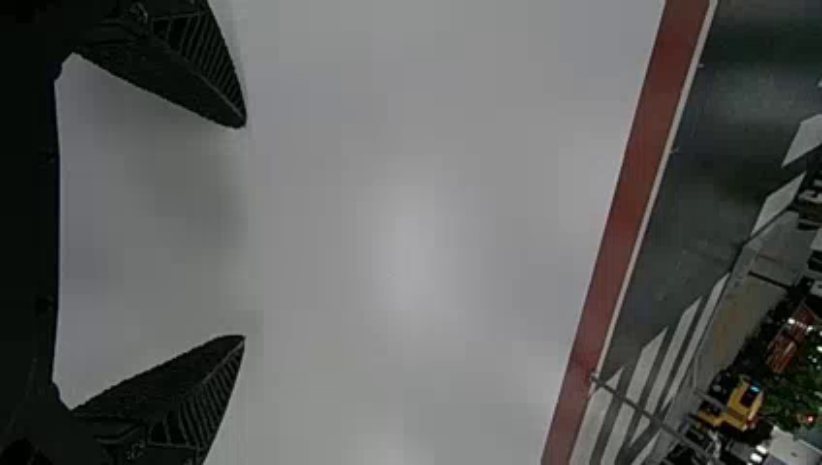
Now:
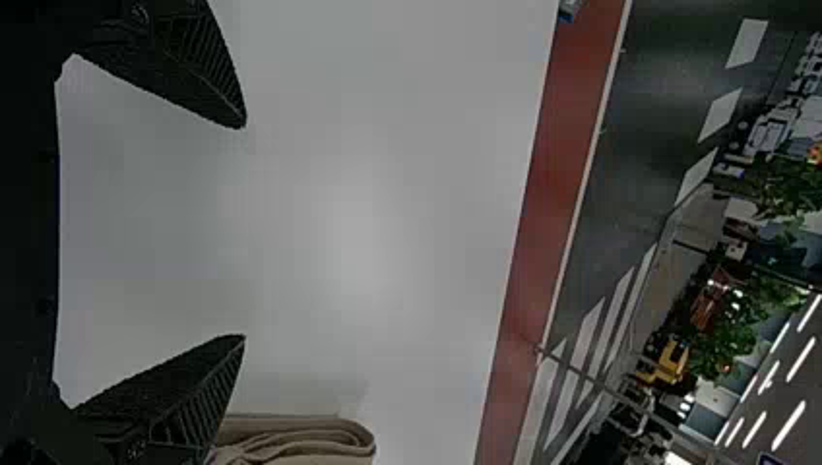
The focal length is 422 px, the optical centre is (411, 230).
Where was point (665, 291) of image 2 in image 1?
[737, 326]
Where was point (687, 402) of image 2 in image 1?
[759, 452]
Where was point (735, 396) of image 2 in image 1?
[819, 452]
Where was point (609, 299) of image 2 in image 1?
[672, 330]
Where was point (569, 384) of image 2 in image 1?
[623, 418]
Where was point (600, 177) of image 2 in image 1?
[668, 198]
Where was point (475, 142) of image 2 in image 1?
[565, 144]
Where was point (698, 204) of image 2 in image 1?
[780, 234]
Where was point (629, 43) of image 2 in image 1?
[707, 58]
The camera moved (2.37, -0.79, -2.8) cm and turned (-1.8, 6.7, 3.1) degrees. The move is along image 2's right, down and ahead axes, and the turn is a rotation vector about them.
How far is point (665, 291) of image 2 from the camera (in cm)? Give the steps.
In image 1: (737, 326)
Lens distortion: small
Without the rotation = (737, 326) rotated by (1.8, -6.7, -3.1) degrees = (667, 290)
Parallax in x = 667 − 665 = 2 px, too small to triangulate
Depth by eye ≈ 755.8 cm
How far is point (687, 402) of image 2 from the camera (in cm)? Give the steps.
In image 1: (759, 452)
Lens distortion: small
Without the rotation = (759, 452) rotated by (1.8, -6.7, -3.1) degrees = (689, 402)
Parallax in x = 689 − 687 = 2 px, too small to triangulate
Depth by eye ≈ 849.3 cm
